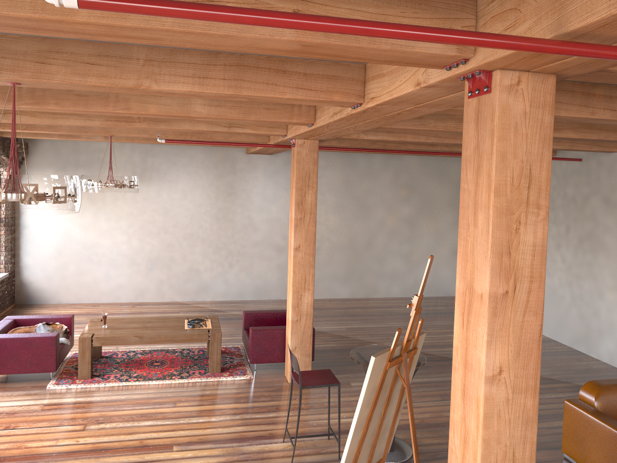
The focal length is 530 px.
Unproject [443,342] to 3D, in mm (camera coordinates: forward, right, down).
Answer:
(8708, 2197, 2216)

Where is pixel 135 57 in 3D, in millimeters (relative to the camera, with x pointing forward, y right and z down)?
(3368, -1093, -941)

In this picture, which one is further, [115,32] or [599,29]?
[115,32]

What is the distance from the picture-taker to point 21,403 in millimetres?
5922

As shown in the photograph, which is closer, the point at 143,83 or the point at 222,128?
the point at 143,83

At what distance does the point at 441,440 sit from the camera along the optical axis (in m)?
5.37

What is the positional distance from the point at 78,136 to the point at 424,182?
285 inches

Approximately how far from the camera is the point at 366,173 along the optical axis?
11744mm

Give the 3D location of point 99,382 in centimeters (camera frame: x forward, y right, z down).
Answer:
(654, -257, 215)

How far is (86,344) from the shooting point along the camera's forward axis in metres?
6.61

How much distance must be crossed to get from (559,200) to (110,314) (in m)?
8.17

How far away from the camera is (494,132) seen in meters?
2.34

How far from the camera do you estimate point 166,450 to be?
16.5 ft

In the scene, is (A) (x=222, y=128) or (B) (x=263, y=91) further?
(A) (x=222, y=128)

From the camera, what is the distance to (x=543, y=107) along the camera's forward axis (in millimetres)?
2376

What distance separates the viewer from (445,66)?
8.16 ft

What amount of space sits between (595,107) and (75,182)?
3823 mm

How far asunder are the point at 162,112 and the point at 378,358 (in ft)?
9.79

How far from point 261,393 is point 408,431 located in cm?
183

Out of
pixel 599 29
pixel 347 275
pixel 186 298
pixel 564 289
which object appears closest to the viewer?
pixel 599 29

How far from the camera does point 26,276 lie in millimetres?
10326

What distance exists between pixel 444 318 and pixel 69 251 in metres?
7.44

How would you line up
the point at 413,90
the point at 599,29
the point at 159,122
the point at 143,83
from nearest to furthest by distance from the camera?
1. the point at 599,29
2. the point at 413,90
3. the point at 143,83
4. the point at 159,122
